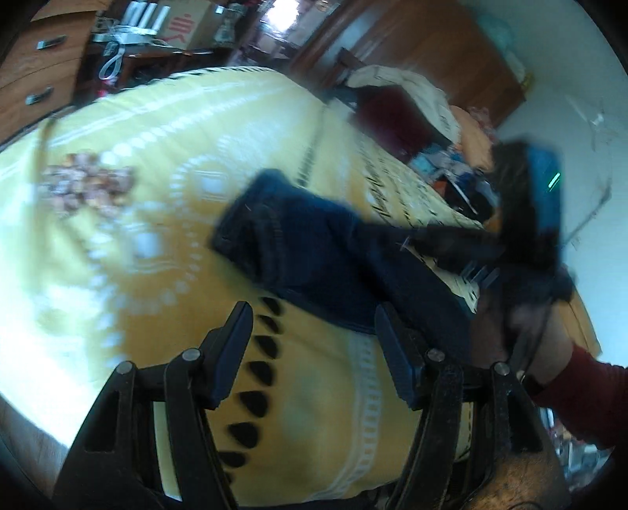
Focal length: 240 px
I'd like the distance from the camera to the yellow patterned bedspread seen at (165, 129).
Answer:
roughly 19.2cm
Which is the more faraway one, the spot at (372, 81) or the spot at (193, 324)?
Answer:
the spot at (372, 81)
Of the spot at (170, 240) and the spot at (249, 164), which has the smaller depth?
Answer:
the spot at (170, 240)
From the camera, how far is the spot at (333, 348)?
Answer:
roughly 16.7cm
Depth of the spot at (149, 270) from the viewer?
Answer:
roughly 11.6cm
